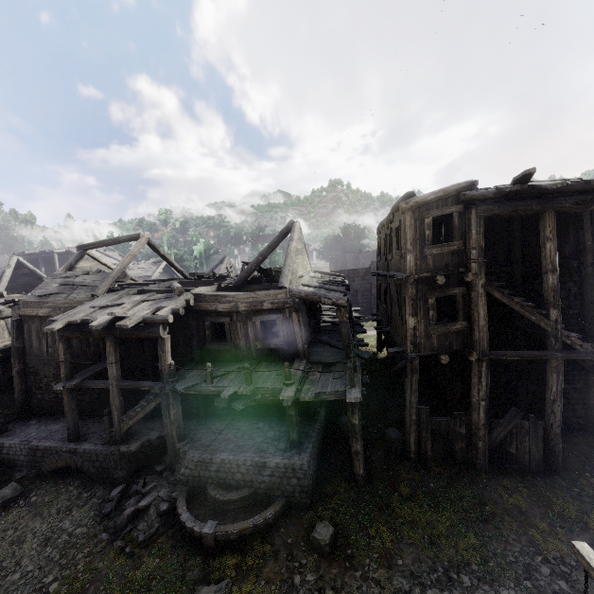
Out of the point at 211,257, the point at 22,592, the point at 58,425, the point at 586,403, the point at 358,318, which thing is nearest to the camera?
the point at 22,592

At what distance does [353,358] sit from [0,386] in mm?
22201

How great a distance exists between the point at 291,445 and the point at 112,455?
705 centimetres

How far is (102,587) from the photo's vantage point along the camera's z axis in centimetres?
858

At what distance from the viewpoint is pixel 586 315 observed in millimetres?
11833

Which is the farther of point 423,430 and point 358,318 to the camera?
point 358,318

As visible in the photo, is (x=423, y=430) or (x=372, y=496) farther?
(x=423, y=430)

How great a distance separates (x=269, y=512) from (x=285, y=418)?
3.91 metres

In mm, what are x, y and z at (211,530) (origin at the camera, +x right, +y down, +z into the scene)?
(-2568, 6982, 9090)

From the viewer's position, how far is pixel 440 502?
982cm

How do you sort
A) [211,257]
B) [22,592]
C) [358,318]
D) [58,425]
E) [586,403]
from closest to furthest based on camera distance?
[22,592]
[586,403]
[58,425]
[358,318]
[211,257]

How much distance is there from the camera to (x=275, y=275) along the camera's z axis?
17593 mm

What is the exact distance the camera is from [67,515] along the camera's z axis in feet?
35.6

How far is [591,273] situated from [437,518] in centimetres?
1073

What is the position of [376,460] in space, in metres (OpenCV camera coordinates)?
(3.06, 6.26, 11.62)

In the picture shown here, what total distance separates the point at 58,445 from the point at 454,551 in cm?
1475

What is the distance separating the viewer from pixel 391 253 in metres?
13.8

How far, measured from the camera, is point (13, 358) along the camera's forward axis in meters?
15.3

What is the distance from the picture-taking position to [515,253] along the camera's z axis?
1199 centimetres

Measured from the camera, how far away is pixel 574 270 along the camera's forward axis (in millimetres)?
11860

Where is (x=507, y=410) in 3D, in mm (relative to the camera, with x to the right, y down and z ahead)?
(8766, 4713, 12609)

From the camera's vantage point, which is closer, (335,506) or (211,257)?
(335,506)

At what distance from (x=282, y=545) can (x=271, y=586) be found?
1.04 metres
